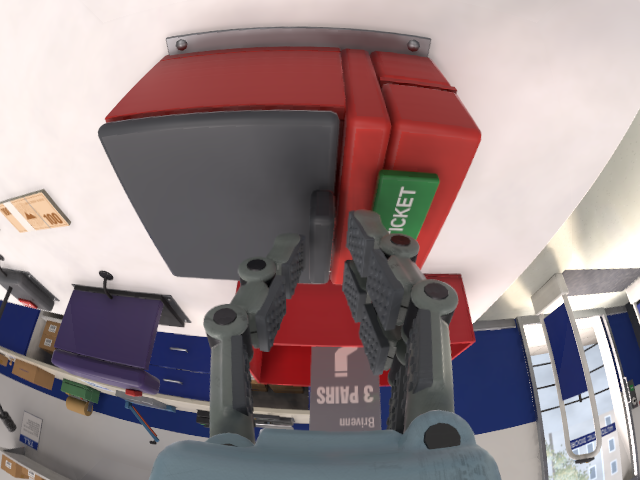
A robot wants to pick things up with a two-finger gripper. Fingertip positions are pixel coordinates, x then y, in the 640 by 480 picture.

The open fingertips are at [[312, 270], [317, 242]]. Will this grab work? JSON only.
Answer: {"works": false, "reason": "finger_hits_object"}

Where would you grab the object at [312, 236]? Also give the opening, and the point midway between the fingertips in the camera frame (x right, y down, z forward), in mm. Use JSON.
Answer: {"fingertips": [[289, 230], [351, 231]], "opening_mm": 34, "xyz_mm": [0, -5, 178]}

